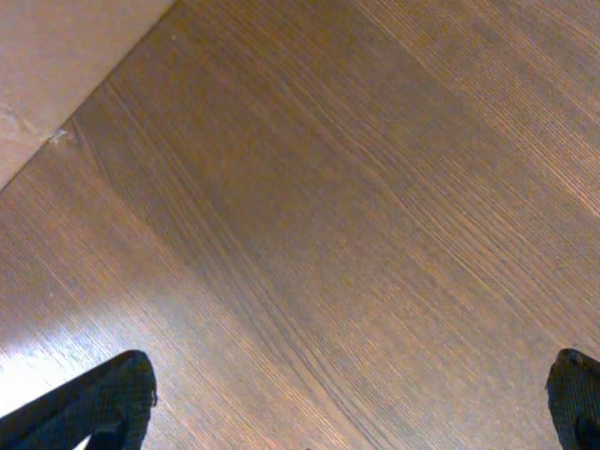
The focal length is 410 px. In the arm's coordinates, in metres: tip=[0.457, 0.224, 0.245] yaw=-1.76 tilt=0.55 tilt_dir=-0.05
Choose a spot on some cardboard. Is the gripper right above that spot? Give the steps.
Cardboard: pixel (39, 48)
Going straight down, the gripper lands at: (380, 291)
Gap right in the picture ≈ -0.279 m
Gap up in the picture ≈ 0.198 m
Picture right, in the arm's axes = (cos(yaw), sin(yaw)) = (cos(-1.76), sin(-1.76)) = (-0.188, -0.982)
Picture up, in the arm's axes = (-sin(yaw), cos(yaw)) = (0.982, -0.188)
Move = gap right × picture right + gap up × picture up = -0.279 × (-0.188, -0.982) + 0.198 × (0.982, -0.188) = (0.247, 0.237) m
New position = tip + move = (0.457, 0.224) + (0.247, 0.237) = (0.704, 0.461) m
Distance to move = √(0.247² + 0.237²) = 0.342 m
Lined up (within 0.02 m)? 0.342 ≥ 0.02, so no
